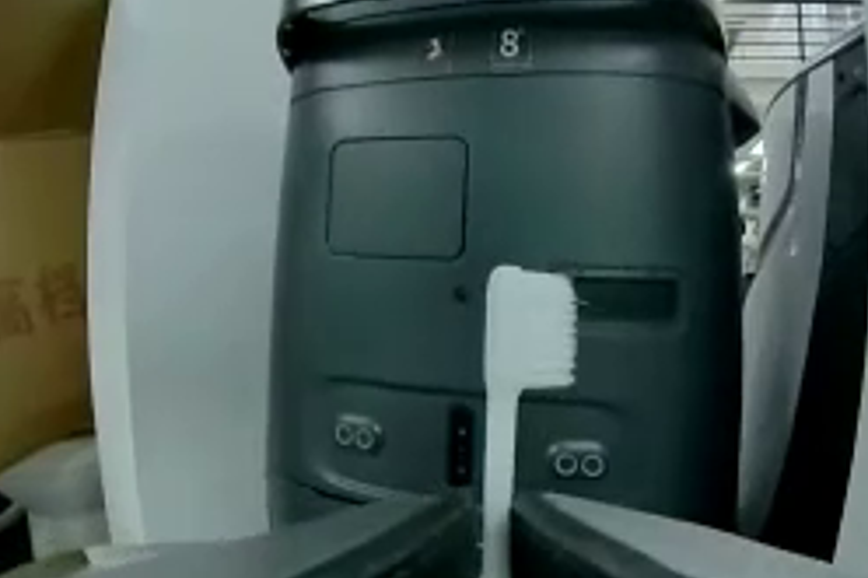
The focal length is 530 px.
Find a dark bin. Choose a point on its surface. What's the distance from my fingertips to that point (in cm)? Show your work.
Where the fingertips would meet: at (464, 494), depth ≈ 10.7 cm
Dark bin: at (537, 110), depth ≈ 48.9 cm
Forward = object depth − fingertip depth = 48.9 − 10.7 = 38.2 cm
Right of the fingertips ≈ 4.5 cm
Down from the fingertips ≈ -18.1 cm
Total distance = √(forward² + right² + down²) = √(38.2² + 4.5² + (-18.1)²) = 42.5 cm
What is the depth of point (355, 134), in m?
0.532
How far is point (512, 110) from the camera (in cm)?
49.3
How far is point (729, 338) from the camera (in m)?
0.491
